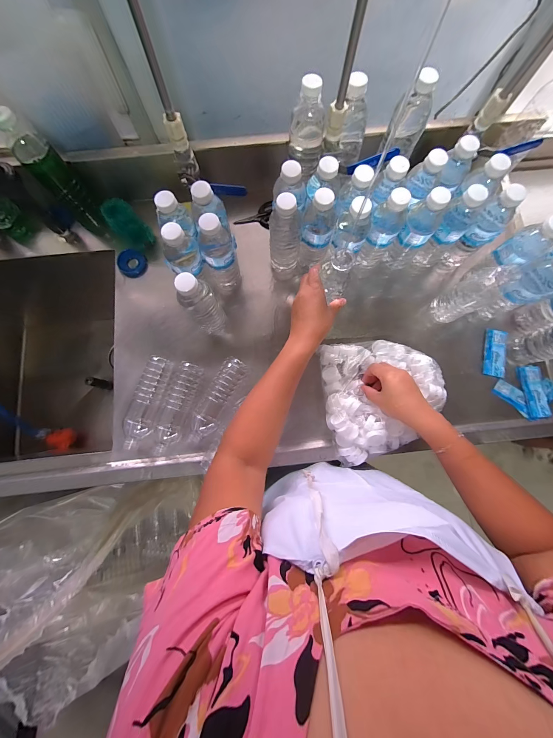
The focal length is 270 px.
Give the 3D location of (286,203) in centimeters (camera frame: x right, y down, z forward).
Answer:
(1.5, -25.4, 40.8)

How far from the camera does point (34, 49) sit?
18.89 inches

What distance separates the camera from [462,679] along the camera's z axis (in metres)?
0.157

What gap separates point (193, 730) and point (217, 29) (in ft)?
2.759

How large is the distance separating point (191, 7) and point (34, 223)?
502mm

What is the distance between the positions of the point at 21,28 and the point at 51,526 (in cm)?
98.9

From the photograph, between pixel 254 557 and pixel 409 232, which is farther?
pixel 409 232

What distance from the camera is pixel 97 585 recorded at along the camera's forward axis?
0.679 meters

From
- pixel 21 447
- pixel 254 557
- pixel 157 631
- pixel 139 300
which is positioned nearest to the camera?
pixel 157 631

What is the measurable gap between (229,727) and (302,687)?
0.136 ft

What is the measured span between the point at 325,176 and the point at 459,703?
0.563 meters

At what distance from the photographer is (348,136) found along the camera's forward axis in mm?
458

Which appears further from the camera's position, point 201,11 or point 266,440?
point 201,11

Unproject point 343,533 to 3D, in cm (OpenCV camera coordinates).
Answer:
(6.3, 15.4, 24.8)

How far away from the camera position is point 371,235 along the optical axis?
1.546 ft

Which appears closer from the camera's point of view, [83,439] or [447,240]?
[447,240]

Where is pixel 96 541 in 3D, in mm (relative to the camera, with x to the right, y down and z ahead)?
(-418, 400, 617)

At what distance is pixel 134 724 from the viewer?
140 mm

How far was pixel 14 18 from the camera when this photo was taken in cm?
45.4

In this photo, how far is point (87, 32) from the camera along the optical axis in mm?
393

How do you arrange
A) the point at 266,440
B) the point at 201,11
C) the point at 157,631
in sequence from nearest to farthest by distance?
1. the point at 157,631
2. the point at 266,440
3. the point at 201,11

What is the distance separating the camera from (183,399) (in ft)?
1.636
